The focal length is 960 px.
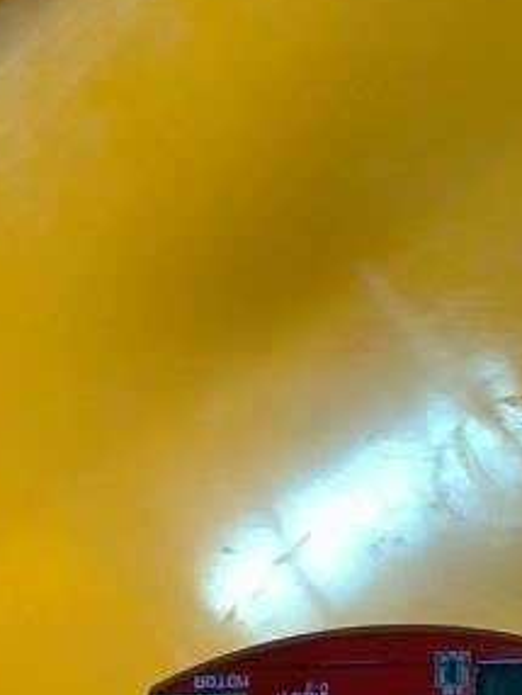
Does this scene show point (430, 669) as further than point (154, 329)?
No

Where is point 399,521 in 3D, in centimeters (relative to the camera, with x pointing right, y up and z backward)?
(2.8, -3.5, -19.5)

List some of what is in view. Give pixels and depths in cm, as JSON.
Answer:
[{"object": "yellow bin", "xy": [88, 375], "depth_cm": 17.1}]

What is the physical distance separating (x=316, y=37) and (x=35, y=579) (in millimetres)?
119

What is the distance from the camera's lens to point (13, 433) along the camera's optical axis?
17.5cm

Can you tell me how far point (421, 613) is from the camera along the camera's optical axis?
20.8cm

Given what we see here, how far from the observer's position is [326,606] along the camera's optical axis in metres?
0.204

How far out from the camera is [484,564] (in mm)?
203

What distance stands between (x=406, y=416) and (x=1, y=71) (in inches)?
3.75

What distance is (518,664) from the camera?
118 millimetres

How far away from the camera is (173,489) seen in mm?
185

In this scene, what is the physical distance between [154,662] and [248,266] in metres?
0.096

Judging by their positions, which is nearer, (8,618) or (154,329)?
(154,329)

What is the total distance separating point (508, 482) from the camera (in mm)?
193

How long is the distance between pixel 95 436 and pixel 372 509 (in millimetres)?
57

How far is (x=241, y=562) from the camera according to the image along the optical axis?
0.196 metres

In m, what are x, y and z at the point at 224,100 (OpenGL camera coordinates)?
(-0.006, 0.039, -0.150)

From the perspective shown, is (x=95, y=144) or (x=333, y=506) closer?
(x=95, y=144)
